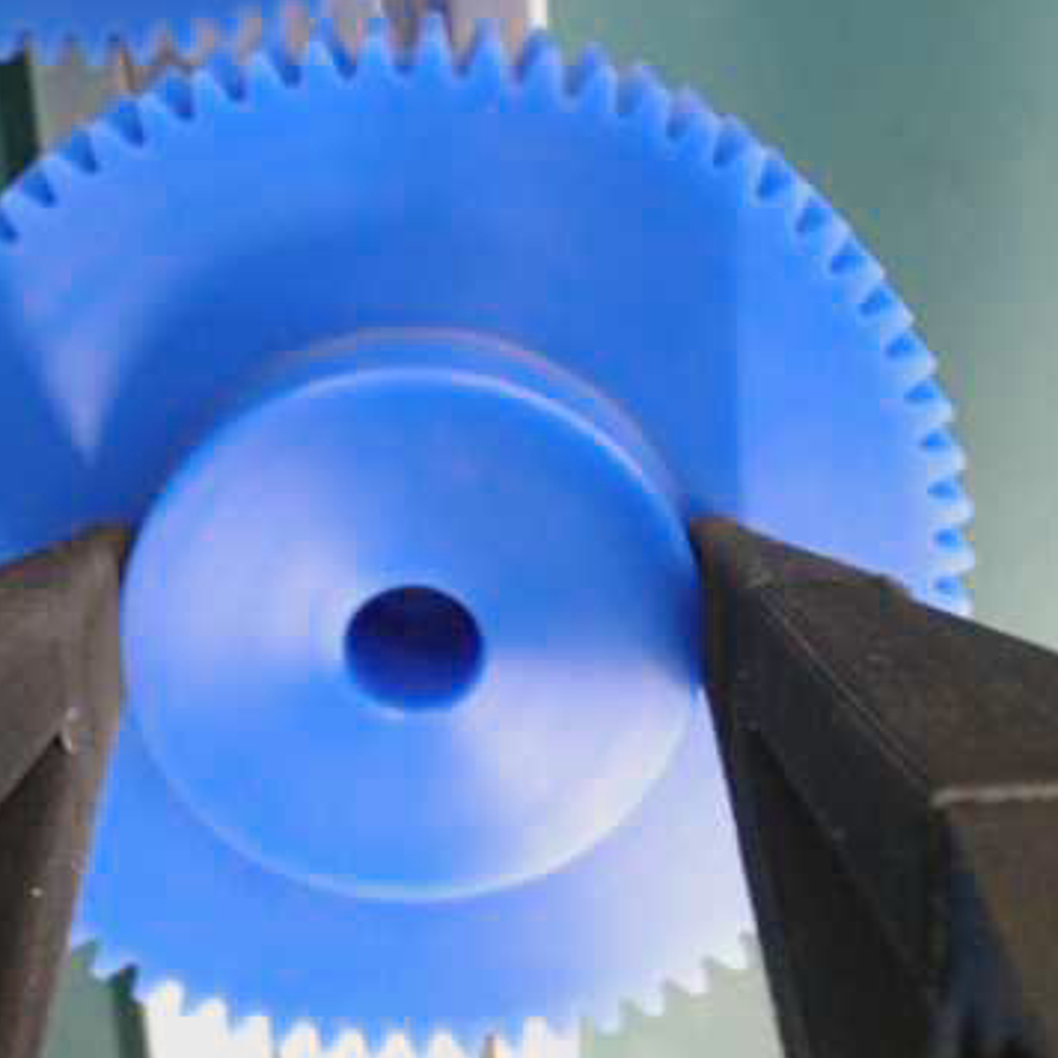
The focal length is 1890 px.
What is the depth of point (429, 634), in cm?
16.5
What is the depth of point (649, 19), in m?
0.24
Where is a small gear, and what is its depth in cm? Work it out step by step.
Location: (411, 643)
Endpoints: (146, 99), (715, 956)
Size in pixels = sqrt((715 - 146)**2 + (956 - 99)**2) = 1029 px
Actual size ~ 9.2 cm
Depth = focal length * actual size / size in pixels = 1890 * 9.2 / 1029 = 16.9 cm
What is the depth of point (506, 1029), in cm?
18.0
